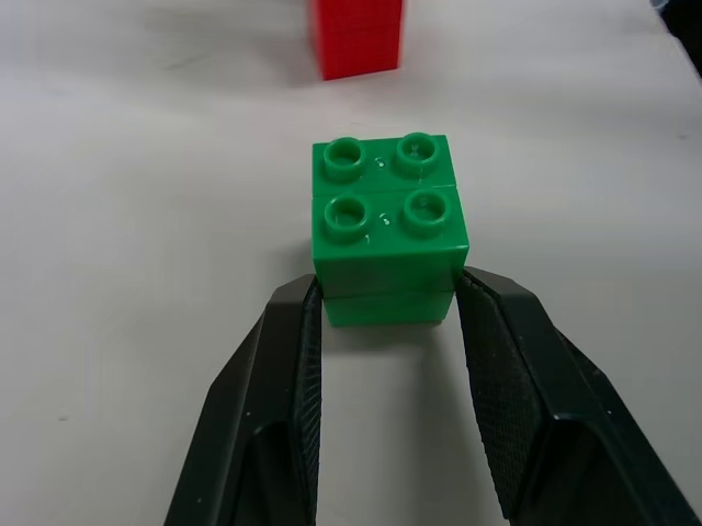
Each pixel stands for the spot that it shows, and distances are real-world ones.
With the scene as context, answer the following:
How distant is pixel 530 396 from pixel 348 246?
43 mm

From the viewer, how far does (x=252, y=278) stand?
0.367ft

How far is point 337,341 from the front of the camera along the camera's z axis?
0.103 meters

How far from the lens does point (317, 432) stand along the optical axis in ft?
0.249

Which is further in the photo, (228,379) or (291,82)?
(291,82)

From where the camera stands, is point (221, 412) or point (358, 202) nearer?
point (221, 412)

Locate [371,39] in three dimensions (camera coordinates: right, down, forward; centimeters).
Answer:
(0.7, -7.7, 14.7)

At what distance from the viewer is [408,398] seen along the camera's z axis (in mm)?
96

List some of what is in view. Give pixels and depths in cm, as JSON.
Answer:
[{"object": "red cube", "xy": [358, 38], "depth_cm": 14.6}, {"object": "green cube", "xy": [388, 225], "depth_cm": 8.9}]

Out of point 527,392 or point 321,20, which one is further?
point 321,20

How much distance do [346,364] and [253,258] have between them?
3.8 centimetres

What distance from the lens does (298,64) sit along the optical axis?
163 mm

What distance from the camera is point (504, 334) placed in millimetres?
69

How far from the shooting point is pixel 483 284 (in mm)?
85

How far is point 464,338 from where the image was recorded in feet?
0.309

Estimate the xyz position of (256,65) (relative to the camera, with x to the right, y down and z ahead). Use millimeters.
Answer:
(-36, -76, 163)

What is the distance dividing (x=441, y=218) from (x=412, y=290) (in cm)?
2.0
